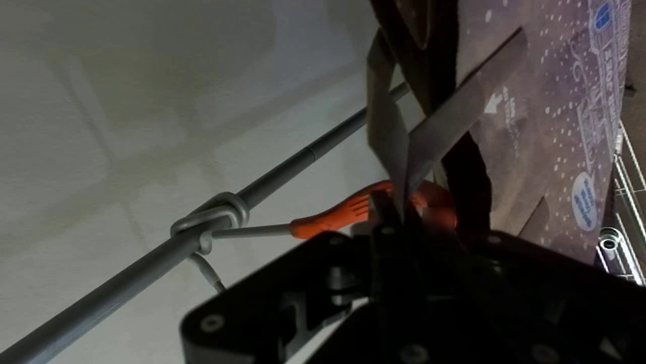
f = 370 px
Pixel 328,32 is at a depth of 88.5 cm.
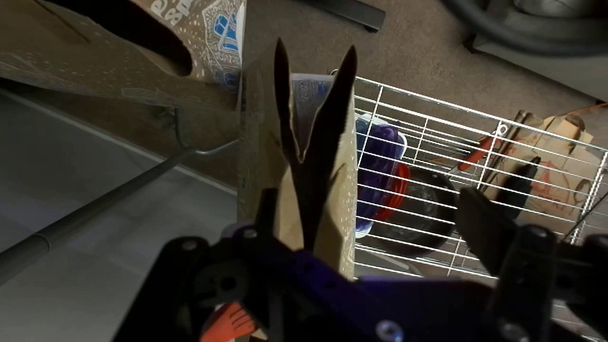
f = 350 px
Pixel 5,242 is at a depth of 60.4 cm.
